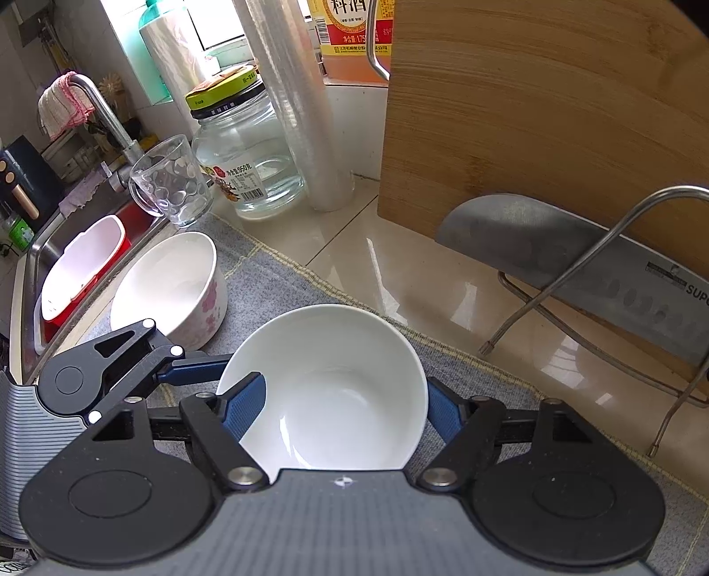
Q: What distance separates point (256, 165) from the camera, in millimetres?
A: Estimated at 277 millimetres.
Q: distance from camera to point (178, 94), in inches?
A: Looks like 11.3 inches.
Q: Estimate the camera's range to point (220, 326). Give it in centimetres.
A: About 25.4 centimetres from the camera.
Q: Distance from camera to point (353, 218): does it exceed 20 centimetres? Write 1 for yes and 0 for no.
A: 1
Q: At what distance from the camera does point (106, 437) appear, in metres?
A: 0.066 metres, roughly.
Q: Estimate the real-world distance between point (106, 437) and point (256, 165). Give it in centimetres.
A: Estimated: 26.6 centimetres.
